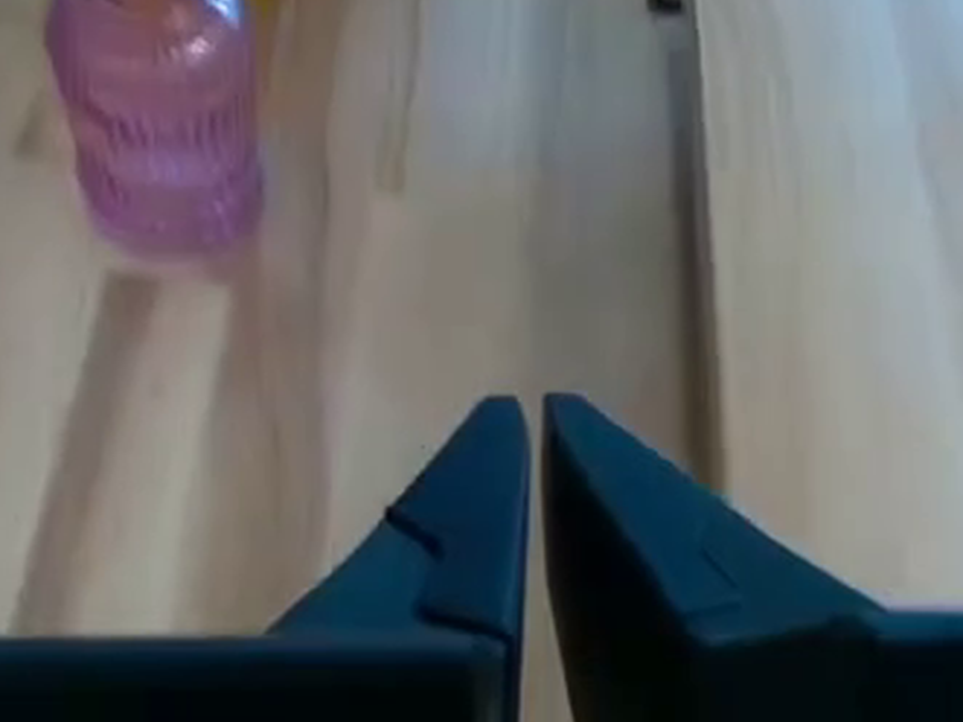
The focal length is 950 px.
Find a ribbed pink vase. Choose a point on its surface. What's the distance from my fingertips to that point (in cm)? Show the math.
Where the fingertips would meet: at (534, 435), depth: about 10.9 cm
Ribbed pink vase: at (144, 30), depth: about 25.9 cm
Forward = object depth - fingertip depth = 25.9 - 10.9 = 15.0 cm
Right of the fingertips: about -9.3 cm
Down from the fingertips: about -8.5 cm
Distance = sqrt(forward^2 + right^2 + down^2) = sqrt(15.0^2 + (-9.3)^2 + (-8.5)^2) = 19.6 cm
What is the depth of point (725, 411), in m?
0.297
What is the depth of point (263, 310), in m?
0.333
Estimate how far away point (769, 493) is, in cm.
28.6
